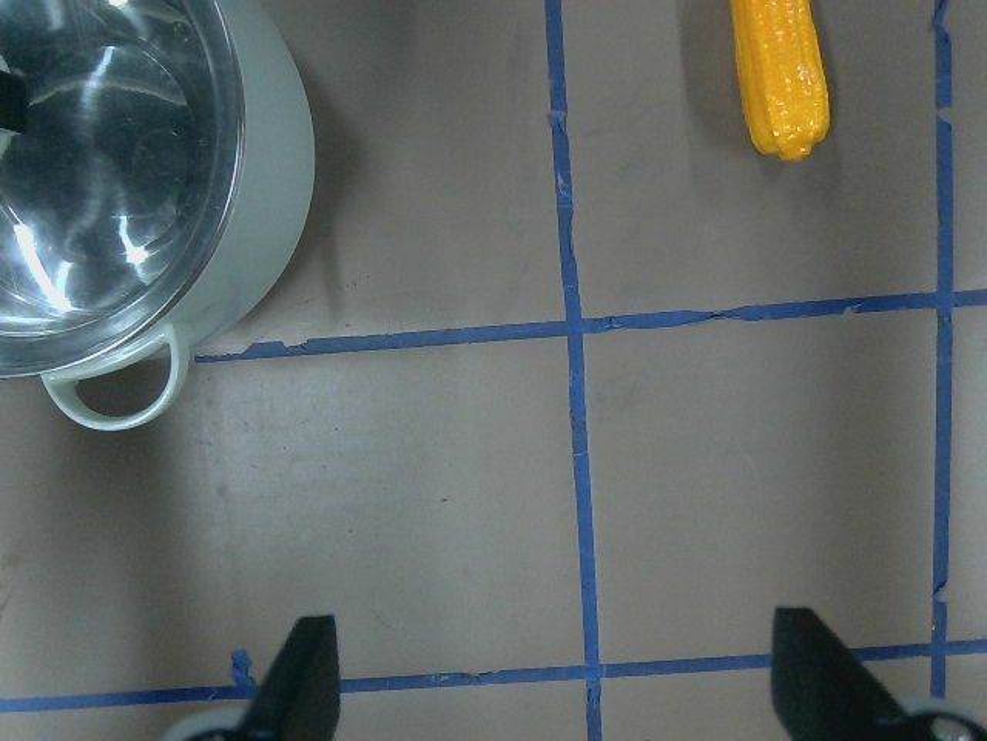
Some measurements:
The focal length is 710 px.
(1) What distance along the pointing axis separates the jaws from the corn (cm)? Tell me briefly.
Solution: Close to 26.0 cm.
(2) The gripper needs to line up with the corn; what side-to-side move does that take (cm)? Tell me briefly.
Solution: 14.6 cm to the right, roughly.
